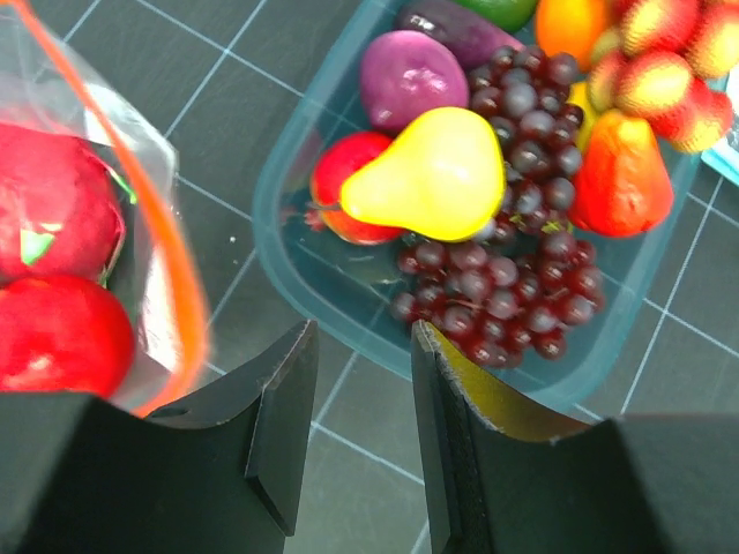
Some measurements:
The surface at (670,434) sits 3.2 centimetres from the camera.
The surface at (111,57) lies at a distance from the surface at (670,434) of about 42.3 centimetres.
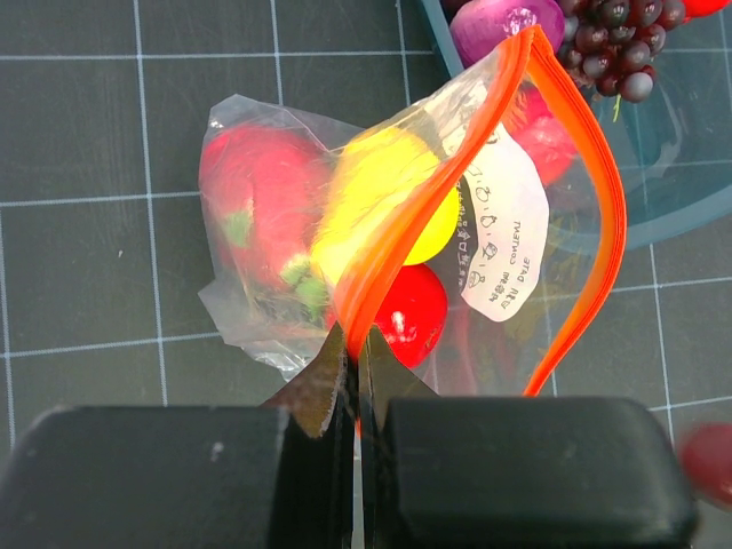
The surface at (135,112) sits 33.7 centimetres from the camera.
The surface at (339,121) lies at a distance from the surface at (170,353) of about 22.0 centimetres.
